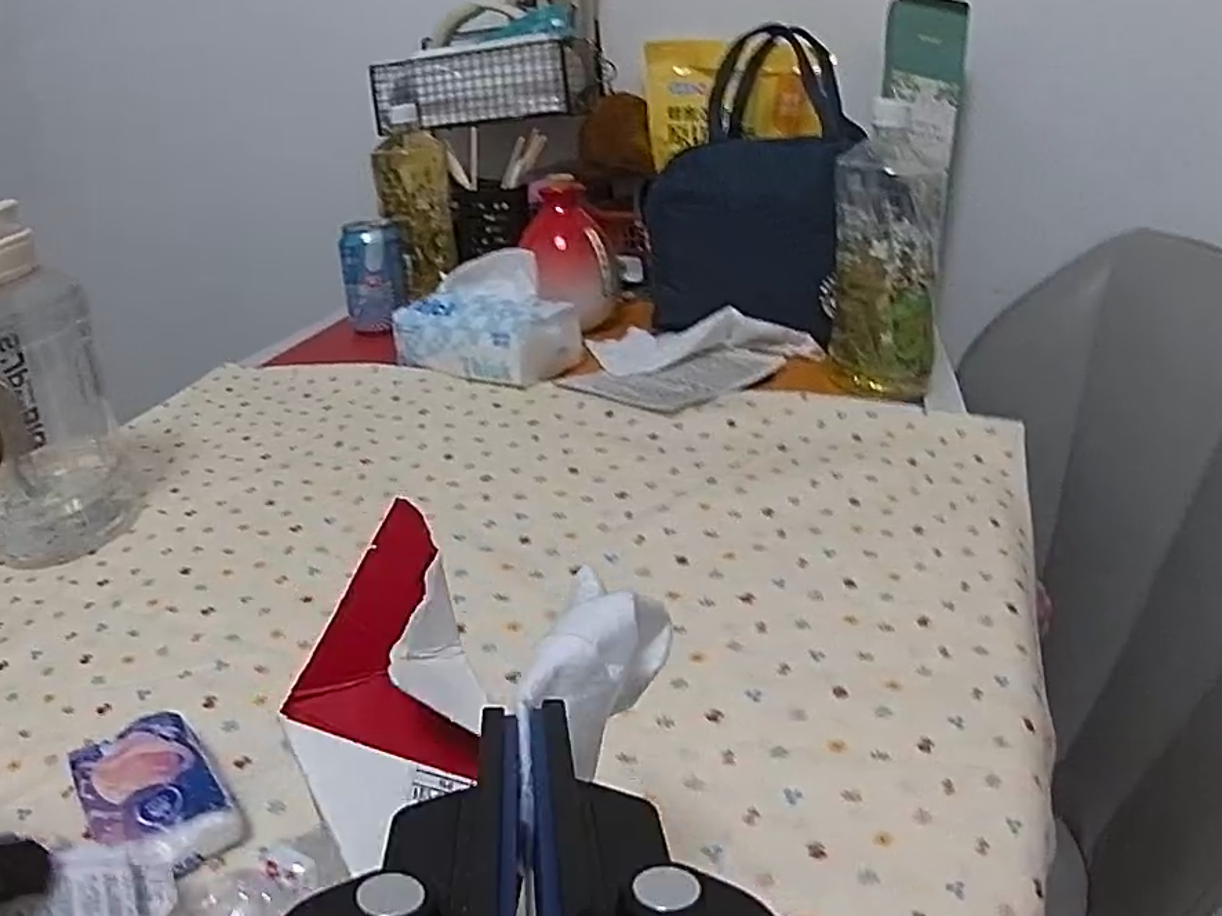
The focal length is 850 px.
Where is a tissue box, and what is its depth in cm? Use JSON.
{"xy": [453, 331], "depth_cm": 68.3}
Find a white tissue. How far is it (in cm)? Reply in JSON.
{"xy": [636, 351], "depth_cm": 72.9}
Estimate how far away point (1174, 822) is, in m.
0.41
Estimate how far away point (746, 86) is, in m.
0.73
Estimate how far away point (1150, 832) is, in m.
0.44
